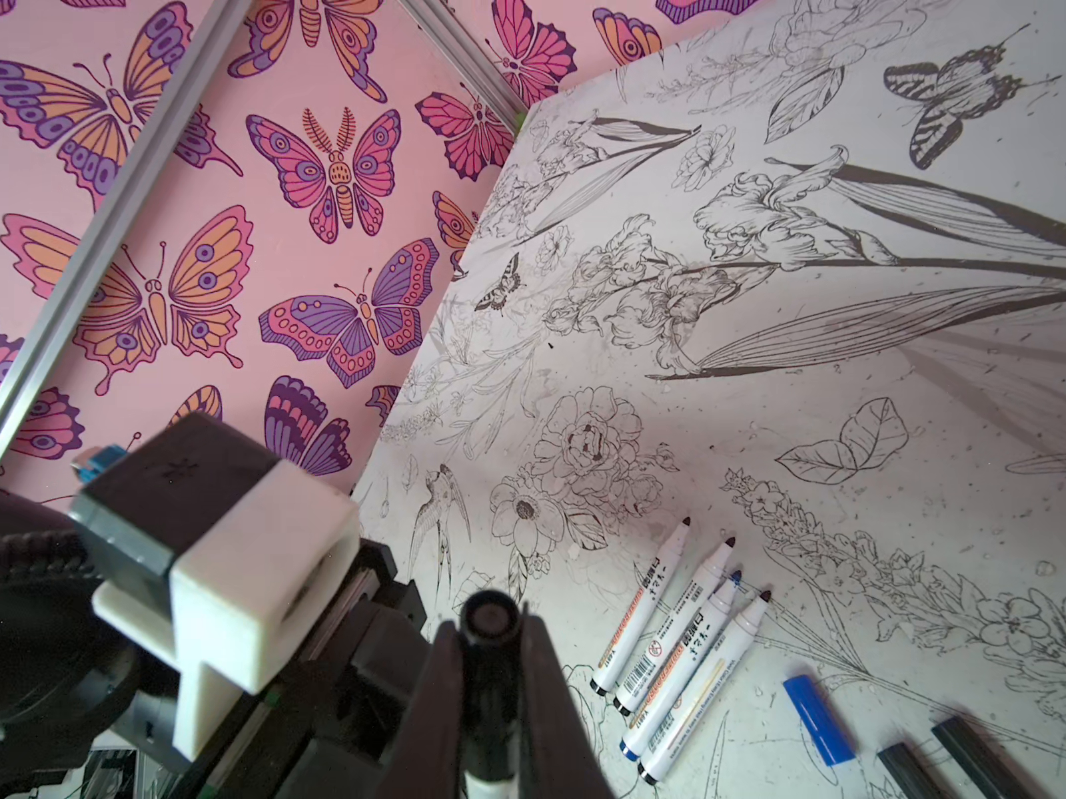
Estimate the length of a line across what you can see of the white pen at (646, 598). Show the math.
True size ≈ 12.5 cm
Edge pixels: (597, 692), (689, 517)
Size in pixels = √((689 - 597)² + (692 - 517)²) = 198 px
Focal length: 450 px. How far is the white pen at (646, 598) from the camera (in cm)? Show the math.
Depth = focal length × true size / size in pixels = 450 × 12.5 / 198 = 28.4 cm
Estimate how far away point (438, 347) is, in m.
0.645
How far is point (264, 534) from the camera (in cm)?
8.7
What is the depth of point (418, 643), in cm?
14.4
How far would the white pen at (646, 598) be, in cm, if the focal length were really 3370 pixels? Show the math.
Depth = focal length × true size / size in pixels = 3370 × 12.5 / 198 = 212.8 cm
